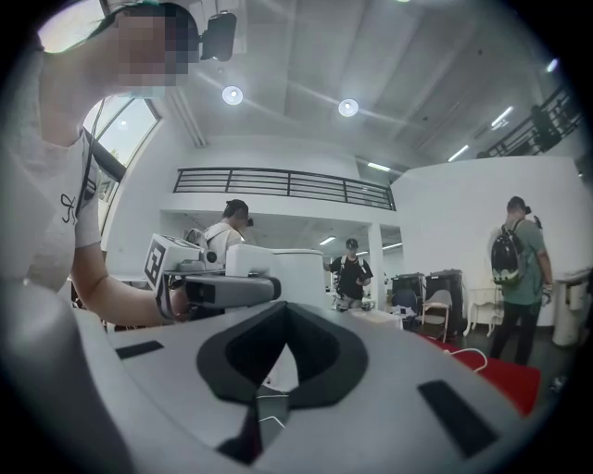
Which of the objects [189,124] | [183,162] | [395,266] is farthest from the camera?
[395,266]

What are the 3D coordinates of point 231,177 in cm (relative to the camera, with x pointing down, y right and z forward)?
(-142.0, -154.4, 309.6)

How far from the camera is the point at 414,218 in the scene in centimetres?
266.4

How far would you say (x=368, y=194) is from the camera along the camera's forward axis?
343.5cm

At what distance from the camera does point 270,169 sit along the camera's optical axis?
3.245m

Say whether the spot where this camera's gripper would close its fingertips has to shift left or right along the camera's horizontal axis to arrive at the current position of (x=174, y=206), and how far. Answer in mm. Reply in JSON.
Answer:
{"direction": "left", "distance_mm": 2804}

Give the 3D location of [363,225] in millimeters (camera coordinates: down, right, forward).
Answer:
(-252, 1711, 3267)

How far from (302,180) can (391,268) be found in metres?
4.134

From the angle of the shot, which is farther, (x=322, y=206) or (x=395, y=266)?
(x=395, y=266)

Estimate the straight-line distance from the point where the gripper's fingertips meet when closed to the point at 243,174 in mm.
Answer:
3636

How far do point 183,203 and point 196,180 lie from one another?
0.700m

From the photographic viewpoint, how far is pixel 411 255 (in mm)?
2658

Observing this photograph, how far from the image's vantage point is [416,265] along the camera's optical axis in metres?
2.502

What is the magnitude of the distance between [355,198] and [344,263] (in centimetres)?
216.3

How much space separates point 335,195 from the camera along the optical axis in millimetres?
3333

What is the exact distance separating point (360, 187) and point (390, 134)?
81.82 inches

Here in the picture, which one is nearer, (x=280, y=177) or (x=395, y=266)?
(x=280, y=177)

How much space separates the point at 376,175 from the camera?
380.2 cm

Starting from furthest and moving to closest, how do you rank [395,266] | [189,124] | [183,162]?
[395,266] → [183,162] → [189,124]

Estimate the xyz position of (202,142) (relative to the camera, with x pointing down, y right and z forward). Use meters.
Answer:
(-2.653, -2.611, 3.107)

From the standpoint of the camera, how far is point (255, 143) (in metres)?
3.397

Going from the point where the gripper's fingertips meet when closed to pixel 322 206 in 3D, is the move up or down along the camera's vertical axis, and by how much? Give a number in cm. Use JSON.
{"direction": "up", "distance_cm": 69.1}

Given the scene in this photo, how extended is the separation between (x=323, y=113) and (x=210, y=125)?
310.6 cm

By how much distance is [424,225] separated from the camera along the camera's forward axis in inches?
93.83

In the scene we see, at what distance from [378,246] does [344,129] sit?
331.8 cm

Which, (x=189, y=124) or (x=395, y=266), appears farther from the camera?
(x=395, y=266)

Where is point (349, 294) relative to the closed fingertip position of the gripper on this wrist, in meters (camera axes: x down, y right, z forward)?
(0.765, 0.765, 1.667)
